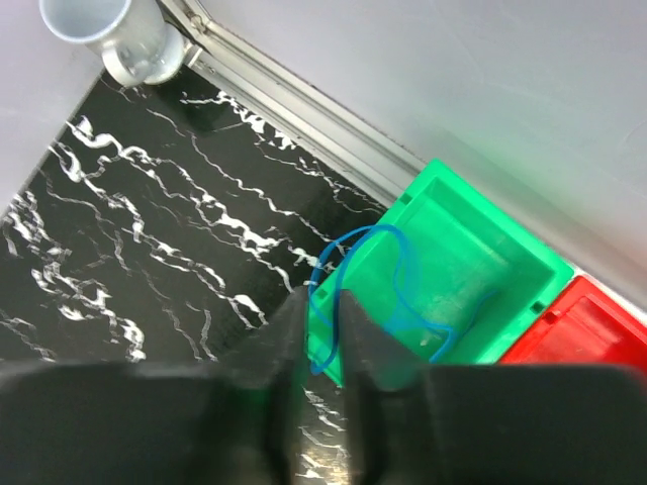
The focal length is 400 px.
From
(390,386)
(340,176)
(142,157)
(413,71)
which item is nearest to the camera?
(390,386)

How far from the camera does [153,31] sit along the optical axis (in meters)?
0.35

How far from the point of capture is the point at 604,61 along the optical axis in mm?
142

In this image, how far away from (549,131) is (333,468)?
0.32m

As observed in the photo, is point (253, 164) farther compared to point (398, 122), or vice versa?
point (253, 164)

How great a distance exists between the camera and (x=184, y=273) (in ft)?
1.27

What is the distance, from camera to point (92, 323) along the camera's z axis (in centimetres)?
40.3

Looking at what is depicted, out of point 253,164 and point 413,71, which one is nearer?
point 413,71

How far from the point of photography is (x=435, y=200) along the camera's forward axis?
33.5 centimetres

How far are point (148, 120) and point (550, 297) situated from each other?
0.40 meters

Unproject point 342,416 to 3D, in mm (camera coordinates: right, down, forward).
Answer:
(13, 151, 351)

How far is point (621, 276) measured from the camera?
12.49 inches

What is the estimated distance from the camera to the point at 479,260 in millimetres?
336

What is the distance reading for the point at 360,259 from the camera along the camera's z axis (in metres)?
0.28

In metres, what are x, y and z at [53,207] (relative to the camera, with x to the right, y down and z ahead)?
(-0.295, -0.042, 0.421)

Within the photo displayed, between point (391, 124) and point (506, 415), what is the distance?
349 mm

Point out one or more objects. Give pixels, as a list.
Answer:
- blue cable (372, 230)

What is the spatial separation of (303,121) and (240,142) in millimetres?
66
